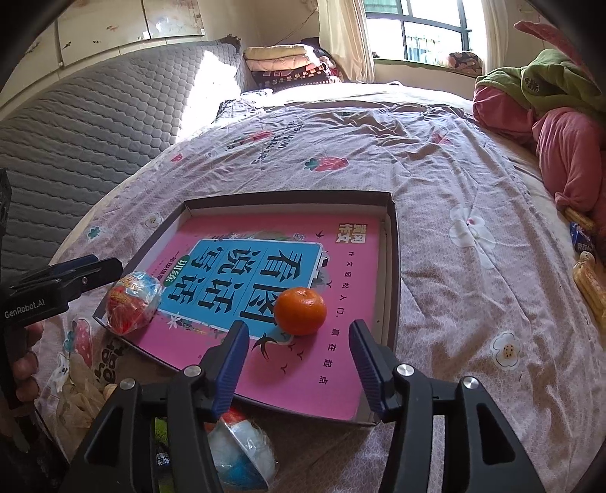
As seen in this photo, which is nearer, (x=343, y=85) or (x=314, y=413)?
(x=314, y=413)

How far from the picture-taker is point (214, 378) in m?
0.072

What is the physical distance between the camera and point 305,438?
0.123 metres

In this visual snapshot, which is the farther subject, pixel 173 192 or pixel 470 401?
pixel 173 192

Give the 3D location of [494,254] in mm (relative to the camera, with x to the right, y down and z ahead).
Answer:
(218, -13, 194)

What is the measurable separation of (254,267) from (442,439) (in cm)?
22.9

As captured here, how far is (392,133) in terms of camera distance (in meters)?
0.435

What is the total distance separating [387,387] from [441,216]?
0.803 ft

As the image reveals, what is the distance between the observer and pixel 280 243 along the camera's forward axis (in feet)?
0.836

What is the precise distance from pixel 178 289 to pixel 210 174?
289 millimetres

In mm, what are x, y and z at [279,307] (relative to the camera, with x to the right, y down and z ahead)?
(-15, 30, 165)

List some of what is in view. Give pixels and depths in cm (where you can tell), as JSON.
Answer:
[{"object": "shallow dark box", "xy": [394, 242], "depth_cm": 19.2}, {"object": "grey quilted headboard", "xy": [75, 125]}, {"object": "orange mandarin", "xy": [300, 310], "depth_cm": 15.7}]

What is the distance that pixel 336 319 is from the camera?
0.177m

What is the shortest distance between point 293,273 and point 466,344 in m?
0.168

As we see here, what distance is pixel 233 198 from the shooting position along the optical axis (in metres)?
0.305

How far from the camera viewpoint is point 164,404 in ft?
0.198

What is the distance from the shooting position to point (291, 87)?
55.70 inches

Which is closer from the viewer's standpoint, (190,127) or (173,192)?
(173,192)
